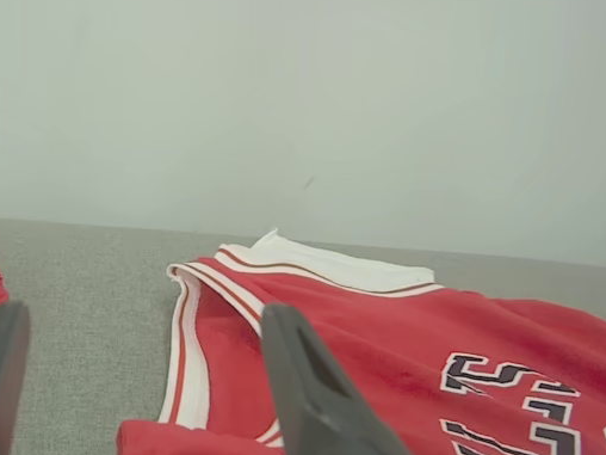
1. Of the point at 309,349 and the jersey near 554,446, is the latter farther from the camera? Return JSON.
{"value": true}
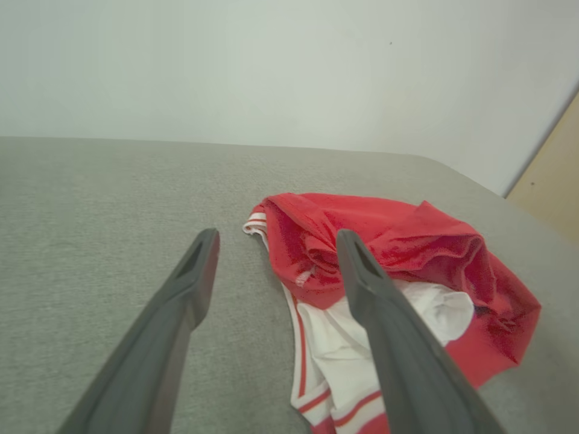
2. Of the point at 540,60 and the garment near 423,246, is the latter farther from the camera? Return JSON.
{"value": false}
